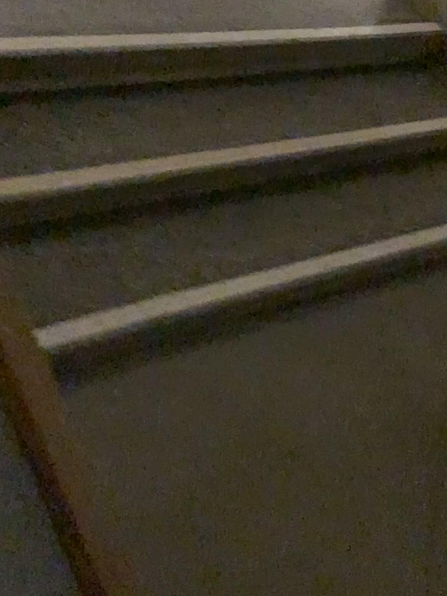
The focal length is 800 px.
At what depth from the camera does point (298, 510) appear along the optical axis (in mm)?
1755

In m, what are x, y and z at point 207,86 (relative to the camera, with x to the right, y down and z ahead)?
(-0.05, -0.61, 2.28)

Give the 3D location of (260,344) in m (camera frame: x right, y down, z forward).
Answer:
(0.09, 0.12, 2.05)

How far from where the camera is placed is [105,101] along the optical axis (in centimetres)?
208

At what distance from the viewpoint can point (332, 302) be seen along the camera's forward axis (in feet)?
7.23

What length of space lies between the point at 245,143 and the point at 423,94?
0.82m

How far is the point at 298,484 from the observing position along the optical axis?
180cm

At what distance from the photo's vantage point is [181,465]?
5.75ft

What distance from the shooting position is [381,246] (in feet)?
7.30

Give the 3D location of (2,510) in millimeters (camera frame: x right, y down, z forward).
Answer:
(-328, 316, 1238)

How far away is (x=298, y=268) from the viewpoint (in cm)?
207

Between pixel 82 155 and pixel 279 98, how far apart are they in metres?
0.72

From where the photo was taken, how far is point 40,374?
51.4 inches

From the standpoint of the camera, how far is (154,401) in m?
1.85

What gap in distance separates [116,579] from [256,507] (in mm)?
617

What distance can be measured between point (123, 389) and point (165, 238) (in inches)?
15.9
